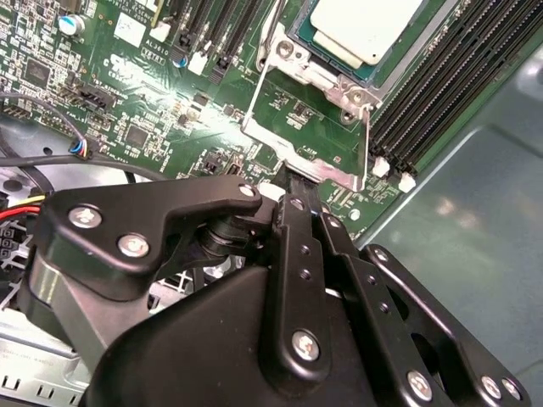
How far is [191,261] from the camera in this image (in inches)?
4.08

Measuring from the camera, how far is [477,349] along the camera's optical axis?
0.301 ft

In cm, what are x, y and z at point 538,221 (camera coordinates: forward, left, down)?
(15.6, -12.6, 0.9)

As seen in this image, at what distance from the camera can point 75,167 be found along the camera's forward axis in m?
0.22

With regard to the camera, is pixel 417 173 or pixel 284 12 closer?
pixel 284 12

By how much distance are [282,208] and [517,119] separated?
13.9 centimetres

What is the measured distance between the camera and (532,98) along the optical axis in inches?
6.57

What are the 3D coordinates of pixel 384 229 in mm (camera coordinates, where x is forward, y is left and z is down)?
(225, -77, 19)

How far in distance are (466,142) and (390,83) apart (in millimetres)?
58

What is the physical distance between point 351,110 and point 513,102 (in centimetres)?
8.4

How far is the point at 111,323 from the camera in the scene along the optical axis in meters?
0.06

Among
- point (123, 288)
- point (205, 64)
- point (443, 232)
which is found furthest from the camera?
point (443, 232)

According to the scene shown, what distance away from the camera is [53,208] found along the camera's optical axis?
6.8 cm

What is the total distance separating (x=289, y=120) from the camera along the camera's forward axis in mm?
194

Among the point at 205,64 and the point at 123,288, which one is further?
the point at 205,64

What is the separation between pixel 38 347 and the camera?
0.577 ft

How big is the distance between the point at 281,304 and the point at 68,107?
0.597 feet
